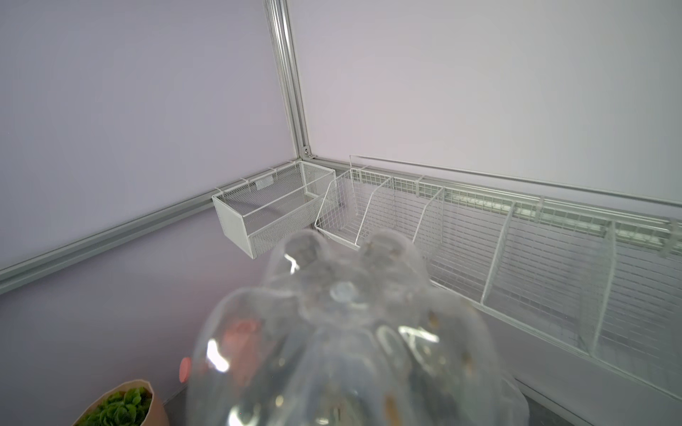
Depth of point x=314, y=152 from the viewer?
Answer: about 70.1 cm
farther from camera: point x=449, y=242 or point x=527, y=32?
Answer: point x=449, y=242
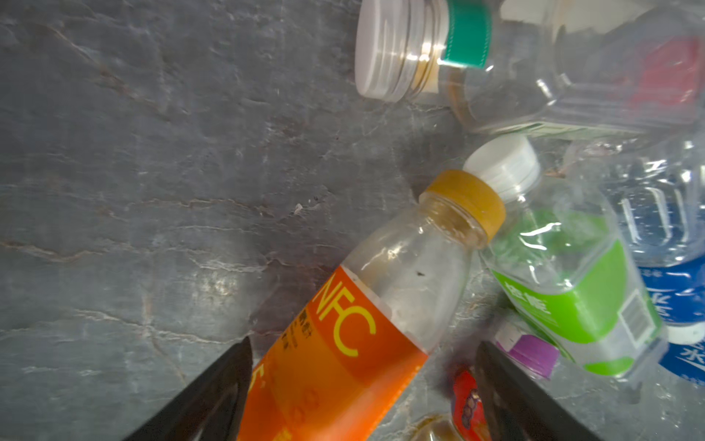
Depth of point x=551, y=419 from the viewer?
Answer: about 6.0 cm
farther from camera: point x=71, y=391 or point x=461, y=330?
Answer: point x=461, y=330
